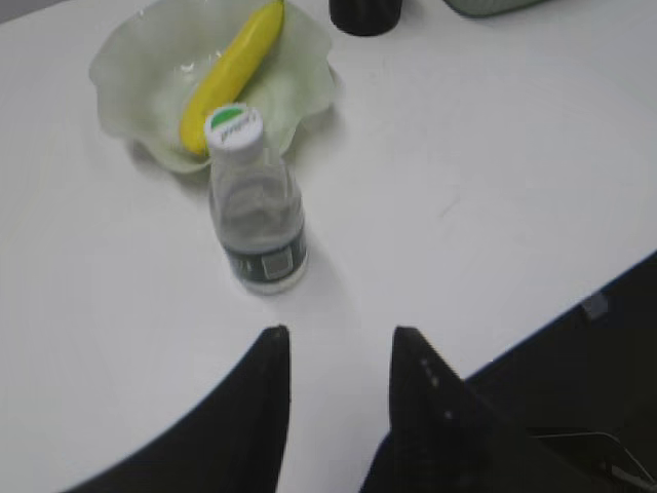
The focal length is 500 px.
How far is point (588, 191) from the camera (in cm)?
43.3
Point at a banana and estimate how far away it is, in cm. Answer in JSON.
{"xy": [234, 67], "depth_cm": 45.3}
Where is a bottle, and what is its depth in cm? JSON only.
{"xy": [255, 205], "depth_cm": 28.9}
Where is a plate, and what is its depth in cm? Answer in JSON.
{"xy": [122, 71], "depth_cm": 44.9}
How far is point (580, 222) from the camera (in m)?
0.419
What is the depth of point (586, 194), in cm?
43.1
